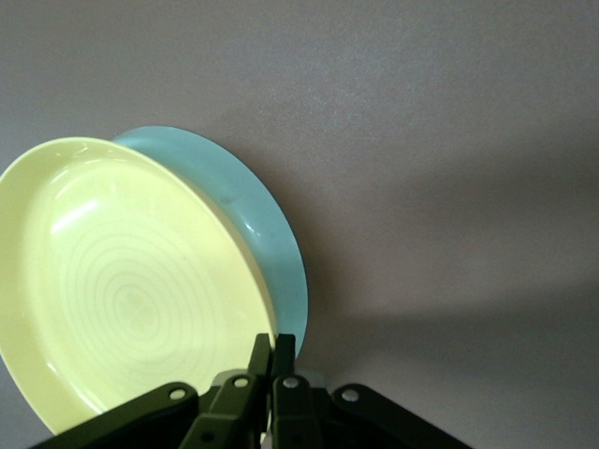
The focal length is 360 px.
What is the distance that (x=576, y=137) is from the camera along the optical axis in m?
0.131

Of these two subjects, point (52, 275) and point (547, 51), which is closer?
point (547, 51)

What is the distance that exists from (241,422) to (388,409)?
0.137 feet

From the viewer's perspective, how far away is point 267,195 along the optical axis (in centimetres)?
18.4

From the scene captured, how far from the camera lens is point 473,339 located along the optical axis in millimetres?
162

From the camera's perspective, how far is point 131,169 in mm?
174

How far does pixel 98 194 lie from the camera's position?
0.185 meters

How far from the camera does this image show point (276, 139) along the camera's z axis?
0.178m

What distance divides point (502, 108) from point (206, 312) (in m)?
0.160

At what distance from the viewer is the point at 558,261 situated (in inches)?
5.60

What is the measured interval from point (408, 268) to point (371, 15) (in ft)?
0.363

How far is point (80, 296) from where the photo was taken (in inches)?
8.22

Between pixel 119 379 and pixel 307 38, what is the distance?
211 millimetres

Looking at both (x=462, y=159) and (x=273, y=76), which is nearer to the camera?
(x=462, y=159)

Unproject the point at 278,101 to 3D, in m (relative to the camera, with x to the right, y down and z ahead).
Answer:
(-0.011, -0.060, 0.173)

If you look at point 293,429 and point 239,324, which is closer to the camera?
point 293,429

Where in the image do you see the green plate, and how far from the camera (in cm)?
[254, 225], 18.0 cm

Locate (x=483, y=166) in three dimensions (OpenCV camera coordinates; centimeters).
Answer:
(7.3, -2.4, 14.5)
